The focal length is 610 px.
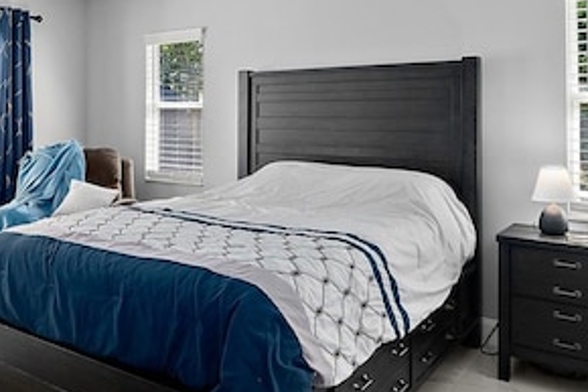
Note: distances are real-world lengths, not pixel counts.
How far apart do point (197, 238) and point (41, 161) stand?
257cm

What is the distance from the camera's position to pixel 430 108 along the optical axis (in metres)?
3.67

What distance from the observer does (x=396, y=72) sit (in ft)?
12.3

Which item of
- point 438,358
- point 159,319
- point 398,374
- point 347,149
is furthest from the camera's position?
point 347,149

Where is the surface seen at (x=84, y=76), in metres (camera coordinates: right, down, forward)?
(-2.01, -1.14, 5.59)

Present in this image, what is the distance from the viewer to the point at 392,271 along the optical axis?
252cm

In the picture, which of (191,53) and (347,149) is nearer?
(347,149)

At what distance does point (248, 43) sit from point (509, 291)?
2530 millimetres

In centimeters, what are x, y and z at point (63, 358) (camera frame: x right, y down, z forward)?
(-82, 57, 216)

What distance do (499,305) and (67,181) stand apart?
9.67 ft

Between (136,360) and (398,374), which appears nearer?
(136,360)

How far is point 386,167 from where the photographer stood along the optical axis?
3.82m

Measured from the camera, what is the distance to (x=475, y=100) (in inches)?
139

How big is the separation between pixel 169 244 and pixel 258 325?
26.0 inches

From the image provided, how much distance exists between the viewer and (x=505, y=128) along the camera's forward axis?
3555 mm

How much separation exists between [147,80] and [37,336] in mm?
3274

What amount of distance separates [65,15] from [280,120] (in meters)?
2.55

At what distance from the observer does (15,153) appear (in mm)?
4854

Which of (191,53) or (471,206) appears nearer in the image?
(471,206)

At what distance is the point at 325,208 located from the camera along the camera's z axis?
3.33m

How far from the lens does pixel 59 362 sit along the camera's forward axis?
7.14ft

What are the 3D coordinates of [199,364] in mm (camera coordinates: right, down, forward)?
(-284, 491, 1846)

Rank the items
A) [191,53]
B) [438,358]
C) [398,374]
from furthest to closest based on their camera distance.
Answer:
[191,53]
[438,358]
[398,374]
